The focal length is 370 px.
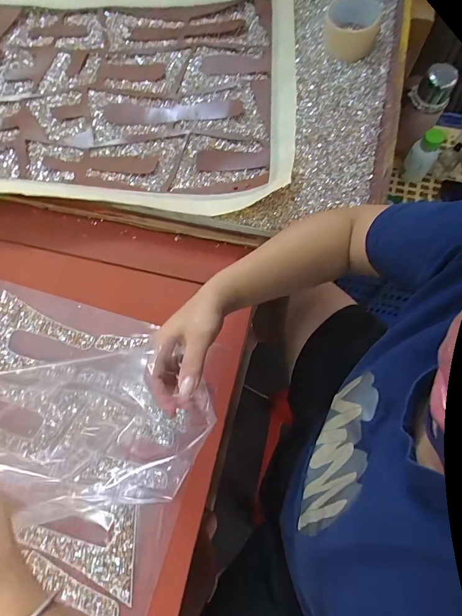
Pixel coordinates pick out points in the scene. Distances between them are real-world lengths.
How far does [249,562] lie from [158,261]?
1.675 feet

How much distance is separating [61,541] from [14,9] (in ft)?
3.033

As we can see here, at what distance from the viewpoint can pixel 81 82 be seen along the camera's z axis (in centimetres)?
66.6

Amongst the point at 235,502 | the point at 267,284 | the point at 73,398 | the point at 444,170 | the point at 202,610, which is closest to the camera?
the point at 267,284

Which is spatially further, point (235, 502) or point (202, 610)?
point (235, 502)

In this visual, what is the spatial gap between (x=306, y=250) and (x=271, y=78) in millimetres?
375

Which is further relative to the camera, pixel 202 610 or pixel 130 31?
pixel 130 31

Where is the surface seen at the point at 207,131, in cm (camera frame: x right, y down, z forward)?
(-3.8, -28.9, 60.9)

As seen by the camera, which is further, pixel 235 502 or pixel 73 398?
pixel 235 502

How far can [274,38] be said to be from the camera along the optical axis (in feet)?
2.132

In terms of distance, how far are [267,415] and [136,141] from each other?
87.9 cm

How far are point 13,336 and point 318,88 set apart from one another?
61.1 cm

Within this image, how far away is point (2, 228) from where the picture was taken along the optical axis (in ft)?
1.919

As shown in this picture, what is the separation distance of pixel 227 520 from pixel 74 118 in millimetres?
1080

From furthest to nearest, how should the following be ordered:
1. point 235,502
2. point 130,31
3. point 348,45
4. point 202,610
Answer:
1. point 235,502
2. point 130,31
3. point 348,45
4. point 202,610

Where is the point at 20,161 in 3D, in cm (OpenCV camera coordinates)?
(-34.4, -23.9, 60.9)

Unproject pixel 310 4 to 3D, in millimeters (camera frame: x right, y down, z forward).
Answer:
(140, -536, 657)

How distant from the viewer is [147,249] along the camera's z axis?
0.567 m

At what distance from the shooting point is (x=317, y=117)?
0.606 m

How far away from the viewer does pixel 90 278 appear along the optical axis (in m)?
0.554

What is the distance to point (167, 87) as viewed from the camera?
64.6cm

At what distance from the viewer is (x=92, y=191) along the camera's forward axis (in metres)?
0.553

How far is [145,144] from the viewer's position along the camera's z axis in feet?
2.006
